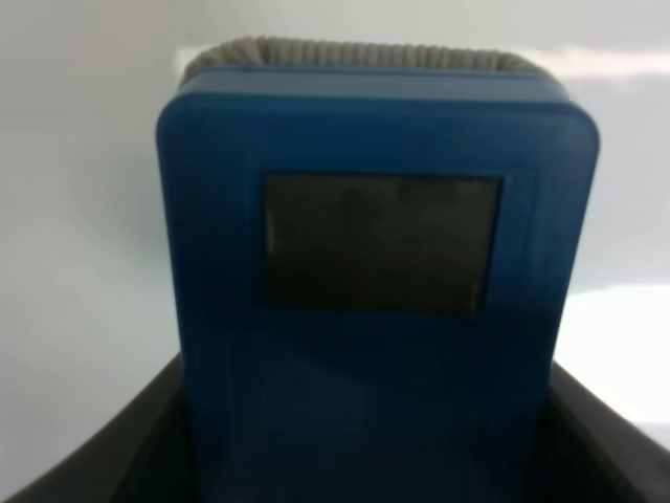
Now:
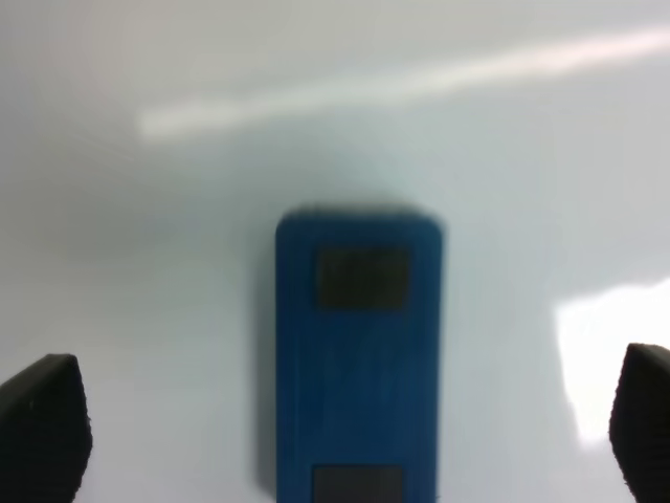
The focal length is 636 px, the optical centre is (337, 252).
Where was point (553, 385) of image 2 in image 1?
out of view
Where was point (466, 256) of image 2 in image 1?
out of view
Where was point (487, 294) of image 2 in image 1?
out of view
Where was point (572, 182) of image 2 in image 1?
out of view
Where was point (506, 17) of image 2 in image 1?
out of view
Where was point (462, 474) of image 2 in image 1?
out of view
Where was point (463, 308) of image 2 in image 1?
out of view
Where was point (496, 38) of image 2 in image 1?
out of view
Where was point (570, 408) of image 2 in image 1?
out of view
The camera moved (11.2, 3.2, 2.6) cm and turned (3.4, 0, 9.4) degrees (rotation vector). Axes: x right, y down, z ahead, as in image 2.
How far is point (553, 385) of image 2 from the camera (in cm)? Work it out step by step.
Match in image 1: out of view, so can't triangulate
Depth ≈ 21.8 cm
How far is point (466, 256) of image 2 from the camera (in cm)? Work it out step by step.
Match in image 1: out of view, so can't triangulate
Depth ≈ 21.3 cm
